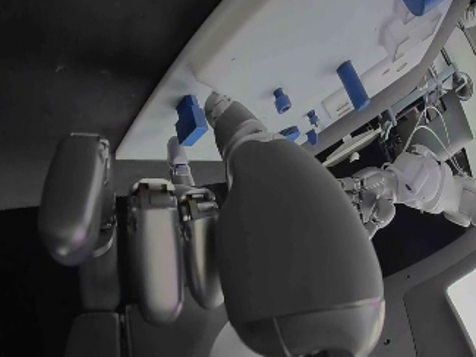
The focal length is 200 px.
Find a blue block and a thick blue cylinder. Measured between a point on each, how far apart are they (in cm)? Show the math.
Blue block: pixel (191, 125), depth ≈ 13.4 cm
Thick blue cylinder: pixel (355, 88), depth ≈ 15.0 cm
Gap in the image plane ≈ 14.3 cm
Depth gap = 15.0 - 13.4 = 1.6 cm
Total distance = sqrt(gap in the image plane^2 + depth gap^2) = sqrt(14.3^2 + 1.6^2) = 14.4 cm
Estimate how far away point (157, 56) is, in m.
0.109
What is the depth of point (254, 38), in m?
0.098
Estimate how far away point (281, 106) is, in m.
0.152
